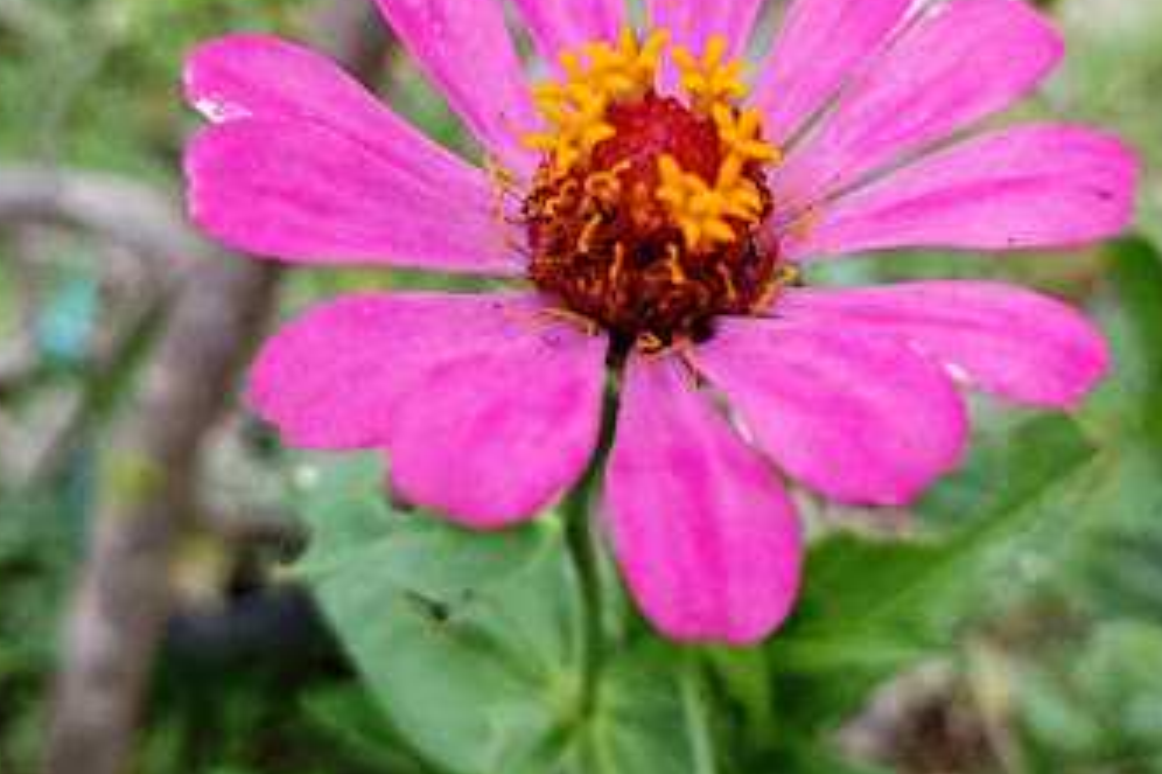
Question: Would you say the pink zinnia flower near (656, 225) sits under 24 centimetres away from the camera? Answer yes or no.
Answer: yes

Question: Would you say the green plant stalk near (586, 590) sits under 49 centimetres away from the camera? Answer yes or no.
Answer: yes

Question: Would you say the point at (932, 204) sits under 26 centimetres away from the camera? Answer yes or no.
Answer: yes

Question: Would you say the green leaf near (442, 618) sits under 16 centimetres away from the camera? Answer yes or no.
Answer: no

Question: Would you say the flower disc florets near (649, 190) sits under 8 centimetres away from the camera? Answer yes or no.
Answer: no

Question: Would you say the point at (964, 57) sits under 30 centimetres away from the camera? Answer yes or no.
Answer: yes

